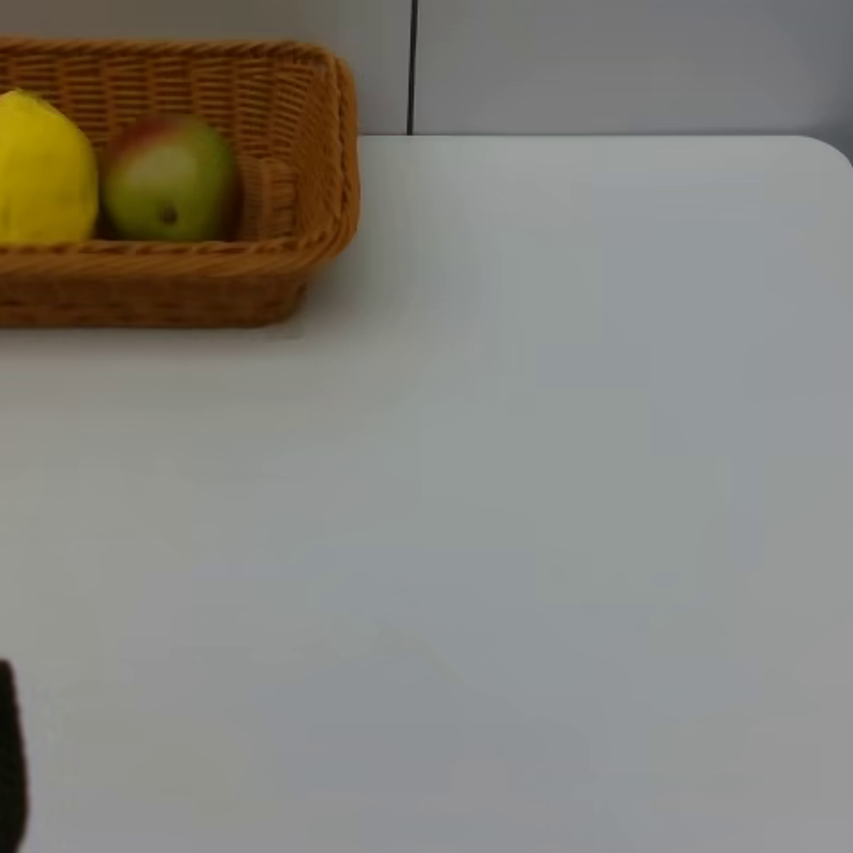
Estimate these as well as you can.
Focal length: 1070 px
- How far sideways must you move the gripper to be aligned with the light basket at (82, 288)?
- Best guess: 6.5 inches to the left.
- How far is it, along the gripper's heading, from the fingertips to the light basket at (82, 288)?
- Close to 16.1 inches.
